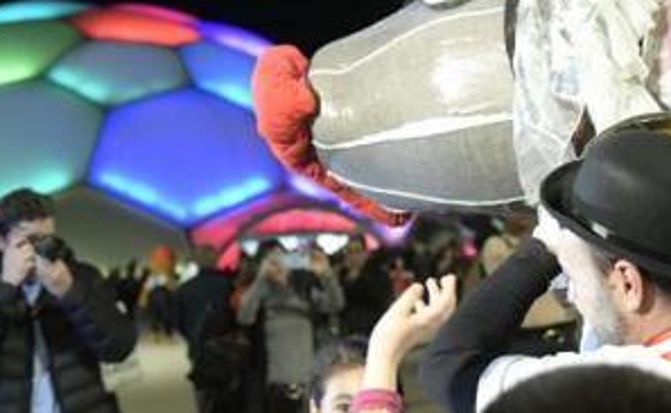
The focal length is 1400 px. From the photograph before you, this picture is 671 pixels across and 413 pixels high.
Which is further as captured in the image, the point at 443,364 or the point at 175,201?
the point at 175,201

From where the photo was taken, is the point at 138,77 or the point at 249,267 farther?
the point at 138,77

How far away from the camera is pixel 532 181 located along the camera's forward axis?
2788 millimetres

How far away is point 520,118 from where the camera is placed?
9.17ft

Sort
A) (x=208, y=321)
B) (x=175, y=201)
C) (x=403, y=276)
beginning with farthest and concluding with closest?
(x=175, y=201)
(x=403, y=276)
(x=208, y=321)

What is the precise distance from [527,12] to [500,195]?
43 cm

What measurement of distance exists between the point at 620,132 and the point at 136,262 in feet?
77.1

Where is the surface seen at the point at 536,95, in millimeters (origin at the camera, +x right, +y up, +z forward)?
(399, 220, 2765)

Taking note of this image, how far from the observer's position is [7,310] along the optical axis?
4.07 m

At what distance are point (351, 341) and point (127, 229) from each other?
22.7 metres

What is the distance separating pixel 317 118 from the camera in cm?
318

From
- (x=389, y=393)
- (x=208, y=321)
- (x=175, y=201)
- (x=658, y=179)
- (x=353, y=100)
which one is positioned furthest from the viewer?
(x=175, y=201)

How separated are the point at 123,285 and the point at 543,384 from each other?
1826 centimetres

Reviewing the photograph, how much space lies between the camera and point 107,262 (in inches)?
997

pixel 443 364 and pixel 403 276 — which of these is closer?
pixel 443 364

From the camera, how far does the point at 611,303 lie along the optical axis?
6.39ft

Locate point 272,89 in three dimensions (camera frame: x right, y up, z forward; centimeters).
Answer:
(-14, 27, 319)

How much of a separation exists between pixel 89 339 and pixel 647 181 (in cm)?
256

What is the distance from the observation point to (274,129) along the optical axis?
3.21 m

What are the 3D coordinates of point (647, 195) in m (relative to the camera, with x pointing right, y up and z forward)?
(0.42, 0.02, 1.88)

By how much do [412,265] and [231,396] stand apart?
1074 cm

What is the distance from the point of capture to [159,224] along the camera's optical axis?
25.6 meters

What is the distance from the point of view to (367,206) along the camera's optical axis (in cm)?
346
